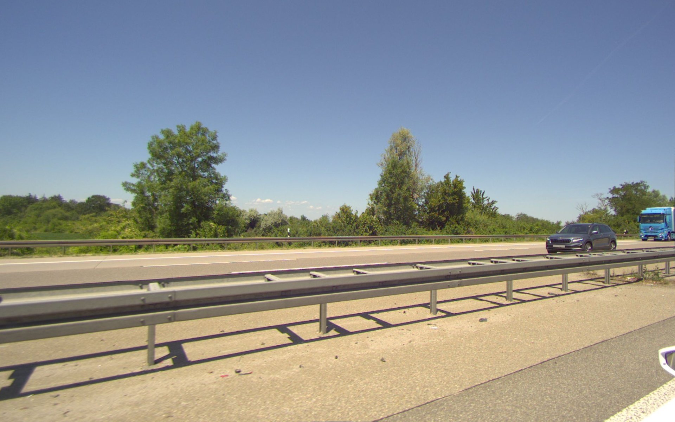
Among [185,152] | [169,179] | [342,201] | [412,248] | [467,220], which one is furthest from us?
[467,220]

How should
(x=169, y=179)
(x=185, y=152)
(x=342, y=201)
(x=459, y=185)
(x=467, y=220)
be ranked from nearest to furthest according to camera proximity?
(x=169, y=179) < (x=185, y=152) < (x=342, y=201) < (x=459, y=185) < (x=467, y=220)

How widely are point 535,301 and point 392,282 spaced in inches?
133

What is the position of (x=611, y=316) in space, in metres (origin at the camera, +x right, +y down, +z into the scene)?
(4.19, 1.53, 5.36)

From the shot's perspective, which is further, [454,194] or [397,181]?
[454,194]

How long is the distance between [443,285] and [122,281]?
758 centimetres

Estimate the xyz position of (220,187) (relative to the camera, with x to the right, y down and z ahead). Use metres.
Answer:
(-9.63, -1.99, 28.00)

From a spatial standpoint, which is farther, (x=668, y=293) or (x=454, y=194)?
(x=454, y=194)

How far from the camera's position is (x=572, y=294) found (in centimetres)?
702

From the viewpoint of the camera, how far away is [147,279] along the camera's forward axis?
8649 millimetres

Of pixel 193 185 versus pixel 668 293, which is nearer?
pixel 668 293

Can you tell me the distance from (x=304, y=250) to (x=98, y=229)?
17.3 meters

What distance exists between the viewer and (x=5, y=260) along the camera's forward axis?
45.7 ft

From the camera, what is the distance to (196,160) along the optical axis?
97.8ft

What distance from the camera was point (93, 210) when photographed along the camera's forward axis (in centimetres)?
2581

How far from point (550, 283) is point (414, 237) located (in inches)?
965

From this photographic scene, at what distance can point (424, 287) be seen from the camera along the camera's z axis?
4.96 metres

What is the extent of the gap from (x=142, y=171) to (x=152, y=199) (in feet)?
9.09

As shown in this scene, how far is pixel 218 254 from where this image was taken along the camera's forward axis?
16.6 metres

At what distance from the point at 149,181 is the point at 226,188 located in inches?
223

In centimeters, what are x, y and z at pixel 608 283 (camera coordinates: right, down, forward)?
(623, 158, 804)

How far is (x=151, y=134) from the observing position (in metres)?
26.1

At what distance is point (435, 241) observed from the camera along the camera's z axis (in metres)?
30.0
